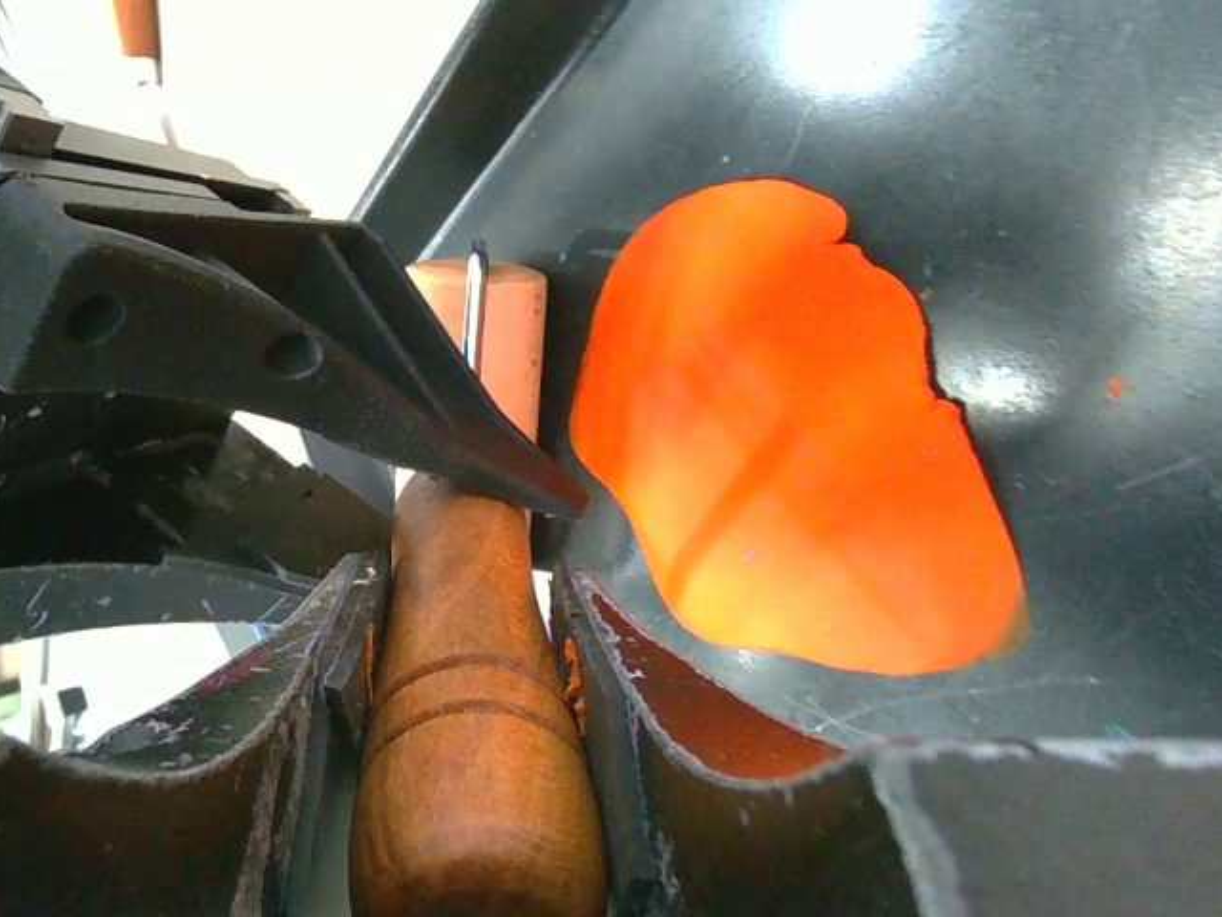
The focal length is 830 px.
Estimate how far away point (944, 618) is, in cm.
16.0
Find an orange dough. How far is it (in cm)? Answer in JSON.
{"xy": [772, 440], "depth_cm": 18.3}
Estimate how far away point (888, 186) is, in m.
0.157
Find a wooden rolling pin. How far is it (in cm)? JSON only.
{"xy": [474, 807], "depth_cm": 8.2}
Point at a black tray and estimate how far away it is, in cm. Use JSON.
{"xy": [1049, 142], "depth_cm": 13.6}
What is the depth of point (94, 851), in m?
0.044
